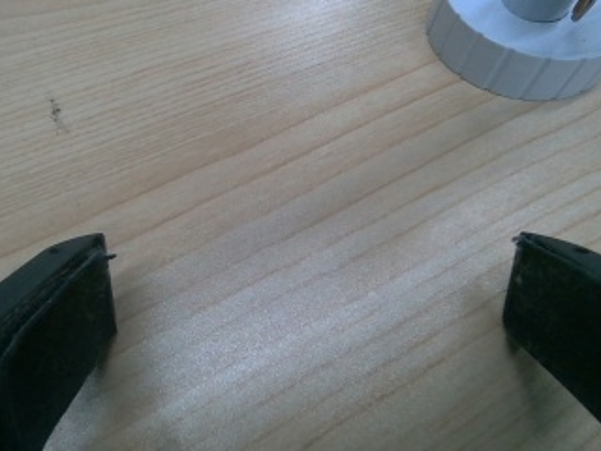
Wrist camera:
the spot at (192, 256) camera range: 10.1 cm
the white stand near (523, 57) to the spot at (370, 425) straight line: 10.8 cm
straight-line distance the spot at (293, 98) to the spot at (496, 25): 6.3 cm
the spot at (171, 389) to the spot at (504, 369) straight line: 7.4 cm
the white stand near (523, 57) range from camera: 12.2 cm
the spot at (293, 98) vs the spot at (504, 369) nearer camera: The spot at (504, 369)
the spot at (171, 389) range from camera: 8.7 cm
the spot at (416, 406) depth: 9.0 cm
